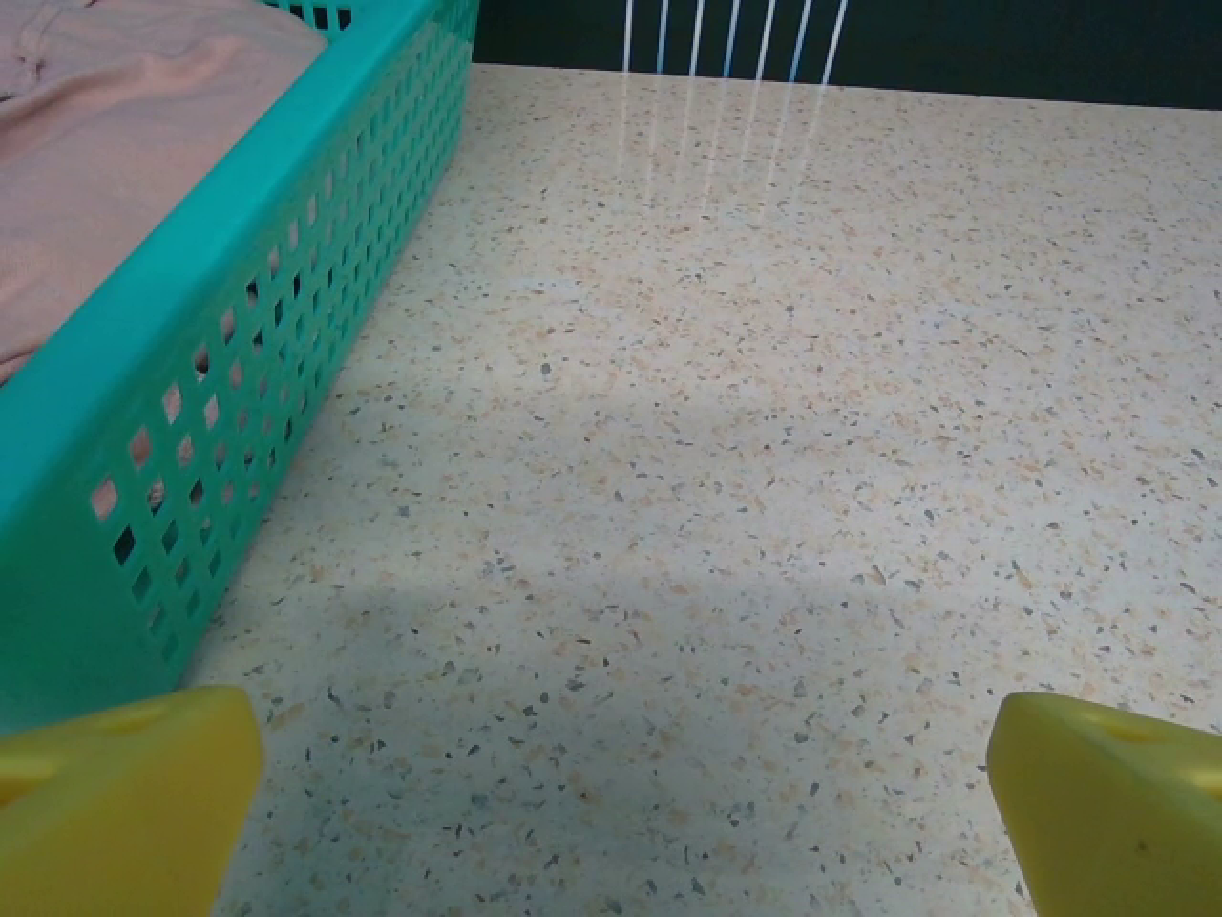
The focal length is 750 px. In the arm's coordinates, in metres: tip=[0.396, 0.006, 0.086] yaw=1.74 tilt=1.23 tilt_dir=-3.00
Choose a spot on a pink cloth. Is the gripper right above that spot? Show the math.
Pink cloth: at (125, 94)
Spot straight below the gripper: (596, 883)
Error right in the image ~ -0.154 m
Error up in the image ~ 0.194 m
Image right, in the arm's axes = (cos(yaw), sin(yaw)) = (cos(1.74), sin(1.74)) = (-0.168, 0.986)
Image up, in the arm's axes = (-sin(yaw), cos(yaw)) = (-0.986, -0.168)
Move = error right * image right + error up * image up = -0.154 * (-0.168, 0.986) + 0.194 * (-0.986, -0.168) = (-0.165, -0.184) m
Goal = tip + move = (0.396, 0.006) + (-0.165, -0.184) = (0.231, -0.178) m
Distance to move = sqrt((-0.165)**2 + (-0.184)**2) = 0.247 m
Lined up (within 0.02 m)? 0.247 >= 0.02, so no
